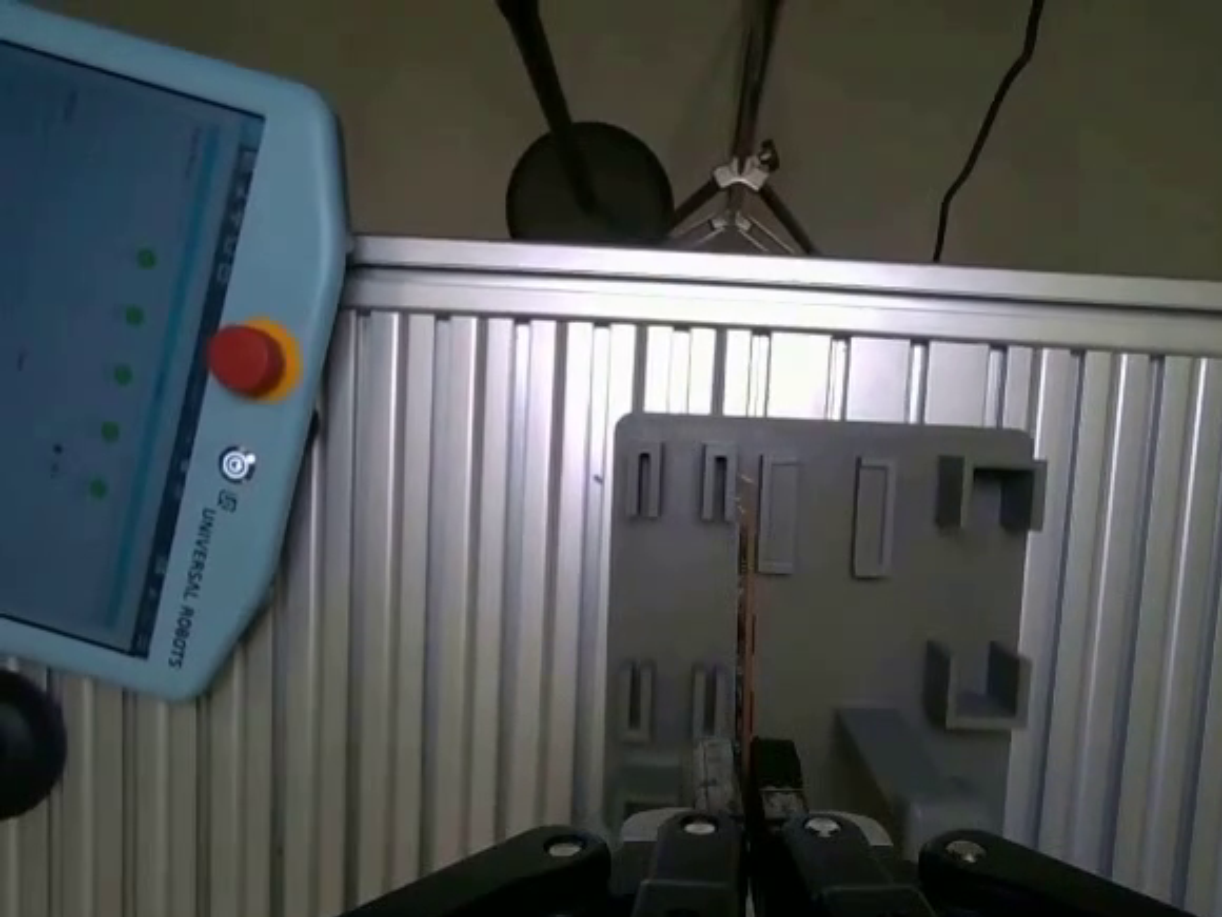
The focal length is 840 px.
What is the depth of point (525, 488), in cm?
42.2
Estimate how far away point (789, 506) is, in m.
0.404
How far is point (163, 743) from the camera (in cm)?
43.7
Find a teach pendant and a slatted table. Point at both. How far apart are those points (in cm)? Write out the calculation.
Teach pendant: pixel (127, 357), depth ≈ 38.4 cm
Slatted table: pixel (466, 631), depth ≈ 43.0 cm
Offset across the image ≈ 19.9 cm
Depth offset = 43.0 − 38.4 = 4.6 cm
Total distance = √(offset across the image² + depth offset²) = √(19.9² + 4.6²) = 20.4 cm
